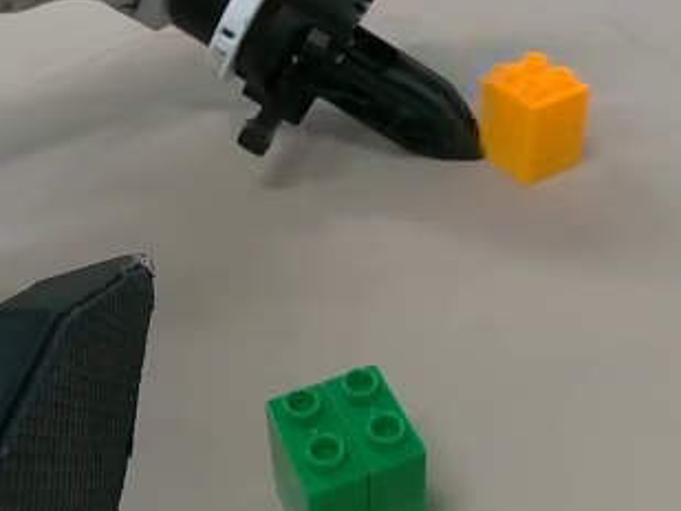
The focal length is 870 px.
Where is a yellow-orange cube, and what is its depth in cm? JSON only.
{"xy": [534, 106], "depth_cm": 32.6}
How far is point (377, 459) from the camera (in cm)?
19.7
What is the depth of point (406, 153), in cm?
35.9
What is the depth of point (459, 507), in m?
0.225
